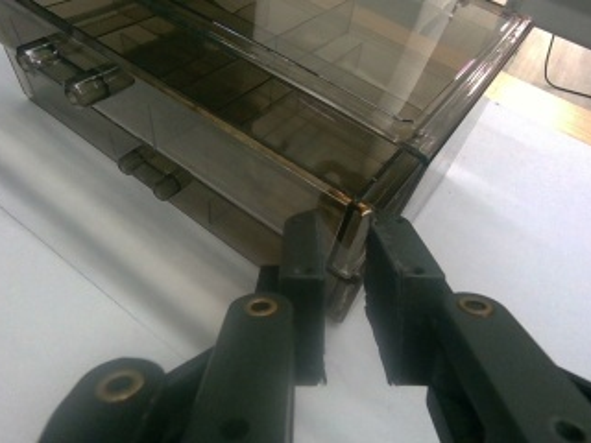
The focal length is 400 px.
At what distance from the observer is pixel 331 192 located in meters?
0.091

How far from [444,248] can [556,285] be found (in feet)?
0.213

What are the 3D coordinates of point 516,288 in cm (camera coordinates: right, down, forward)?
(11.9, 3.6, 21.2)

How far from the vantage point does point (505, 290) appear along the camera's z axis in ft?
0.689

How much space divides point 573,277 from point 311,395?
0.545 ft

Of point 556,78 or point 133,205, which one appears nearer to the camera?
point 133,205

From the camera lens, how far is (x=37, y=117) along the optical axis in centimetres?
24.4

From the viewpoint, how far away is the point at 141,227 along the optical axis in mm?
205

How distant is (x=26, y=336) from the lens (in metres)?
0.167

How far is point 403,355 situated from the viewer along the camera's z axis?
74 mm

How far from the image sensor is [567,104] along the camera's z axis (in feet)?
1.228

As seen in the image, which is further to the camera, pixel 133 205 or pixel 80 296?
pixel 133 205

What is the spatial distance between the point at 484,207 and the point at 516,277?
1.95 inches

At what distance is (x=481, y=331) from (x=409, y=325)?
1.4cm

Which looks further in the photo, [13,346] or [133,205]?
[133,205]

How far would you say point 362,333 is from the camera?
0.609ft

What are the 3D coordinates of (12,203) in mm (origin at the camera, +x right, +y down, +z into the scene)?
(-142, -9, 205)

